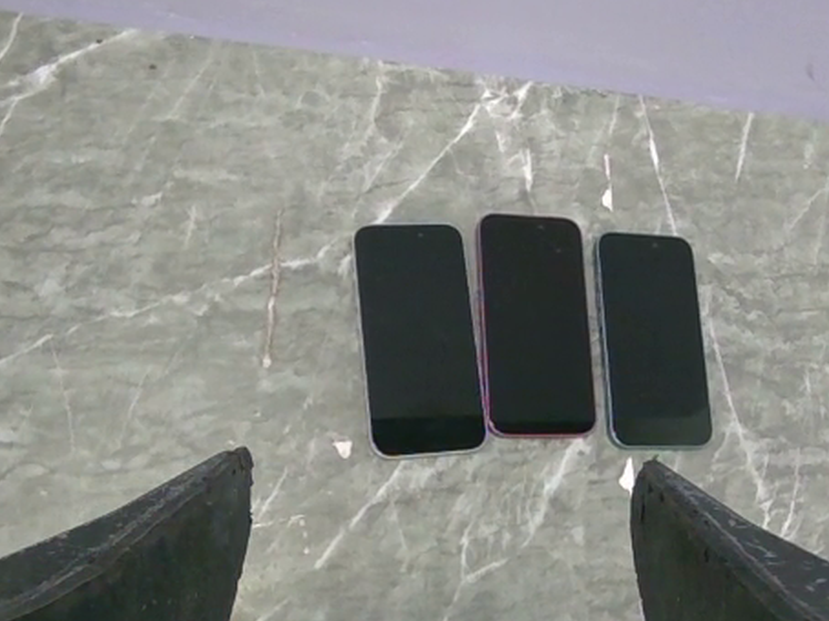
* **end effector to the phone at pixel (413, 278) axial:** 277 millimeters
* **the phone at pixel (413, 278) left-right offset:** left by 33 millimeters
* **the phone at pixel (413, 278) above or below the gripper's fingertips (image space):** above
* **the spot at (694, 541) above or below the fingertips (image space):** below
